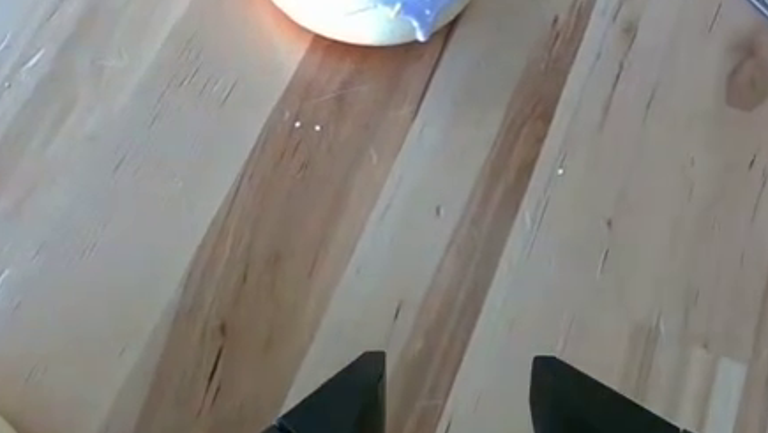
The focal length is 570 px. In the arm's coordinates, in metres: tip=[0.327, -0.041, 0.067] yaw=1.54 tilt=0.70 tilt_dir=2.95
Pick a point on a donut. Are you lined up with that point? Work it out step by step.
Donut: pixel (362, 2)
Where the gripper would land if lowered vertically: (421, 424)
Offset right in the picture ≈ -0.024 m
Offset up in the picture ≈ 0.128 m
Picture right, in the arm's axes = (cos(yaw), sin(yaw)) = (cos(1.54), sin(1.54)) = (0.031, 1.000)
Picture up, in the arm's axes = (-sin(yaw), cos(yaw)) = (-1.000, 0.031)
Move = offset right × picture right + offset up × picture up = -0.024 × (0.031, 1.000) + 0.128 × (-1.000, 0.031) = (-0.129, -0.020) m
Target = tip + move = (0.327, -0.041) + (-0.129, -0.020) = (0.198, -0.061) m
Length of the move = √((-0.129)² + (-0.020)²) = 0.131 m
Lined up (within 0.02 m)? 0.131 ≥ 0.02, so no
